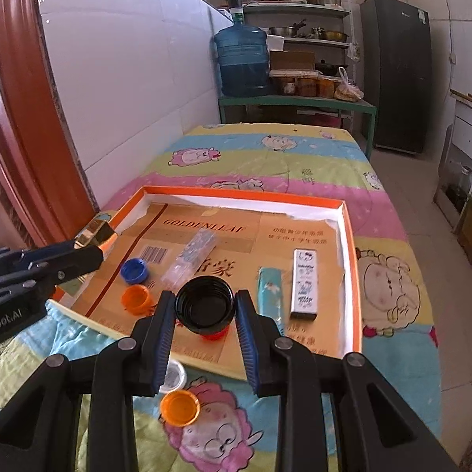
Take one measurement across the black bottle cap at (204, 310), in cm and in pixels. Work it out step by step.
True size ~ 3.0 cm
Endpoints: (203, 275), (206, 336)
Apparent size = sqrt((206 - 203)**2 + (336 - 275)**2) = 61 px
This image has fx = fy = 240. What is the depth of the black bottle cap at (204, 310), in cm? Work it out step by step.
Depth = focal length * true size / apparent size = 240 * 3.0 / 61 = 11.8 cm
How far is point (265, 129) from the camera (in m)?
0.630
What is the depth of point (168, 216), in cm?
35.6
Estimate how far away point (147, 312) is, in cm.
23.3
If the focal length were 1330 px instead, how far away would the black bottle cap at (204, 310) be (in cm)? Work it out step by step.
Depth = focal length * true size / apparent size = 1330 * 3.0 / 61 = 65.4 cm
